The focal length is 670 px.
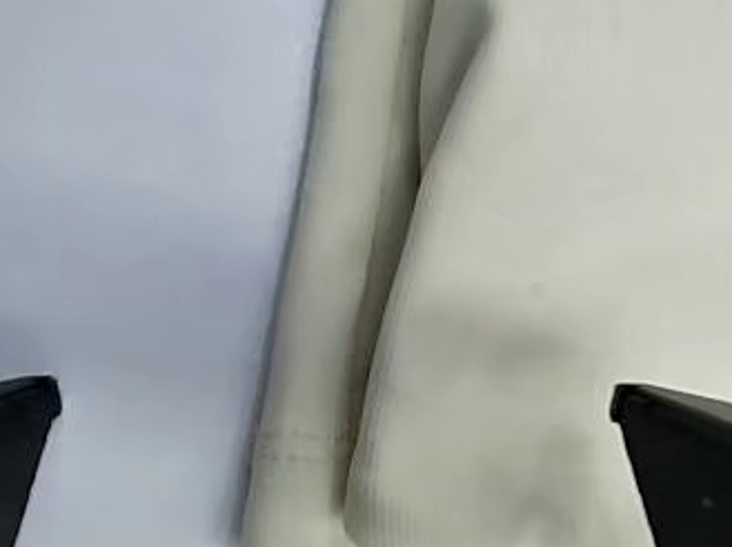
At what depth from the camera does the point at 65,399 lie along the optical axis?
102 mm

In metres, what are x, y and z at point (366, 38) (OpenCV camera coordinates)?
(0.000, -0.038, 0.115)

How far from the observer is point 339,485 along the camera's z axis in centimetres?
10.7

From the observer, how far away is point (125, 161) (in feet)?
0.354

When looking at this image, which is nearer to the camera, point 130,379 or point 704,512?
point 704,512

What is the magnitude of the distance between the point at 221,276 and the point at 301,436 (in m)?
0.029

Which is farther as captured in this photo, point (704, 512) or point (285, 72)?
point (285, 72)

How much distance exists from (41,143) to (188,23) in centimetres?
3.0

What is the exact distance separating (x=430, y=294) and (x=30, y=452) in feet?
0.204

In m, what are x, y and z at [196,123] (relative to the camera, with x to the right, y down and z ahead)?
(-0.027, -0.024, 0.111)

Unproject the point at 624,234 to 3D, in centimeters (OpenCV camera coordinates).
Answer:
(4.3, -0.6, 11.5)

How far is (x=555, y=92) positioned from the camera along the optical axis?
0.113 metres

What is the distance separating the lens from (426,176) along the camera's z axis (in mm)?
112

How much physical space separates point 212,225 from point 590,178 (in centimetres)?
6.2

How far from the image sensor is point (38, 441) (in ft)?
0.307

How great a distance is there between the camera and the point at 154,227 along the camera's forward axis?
0.108 metres

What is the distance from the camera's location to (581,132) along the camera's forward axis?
115 millimetres

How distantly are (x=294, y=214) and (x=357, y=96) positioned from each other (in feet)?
0.070

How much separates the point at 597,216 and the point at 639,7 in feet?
0.119

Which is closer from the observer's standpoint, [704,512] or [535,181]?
[704,512]

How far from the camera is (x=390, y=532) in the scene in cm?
10.4
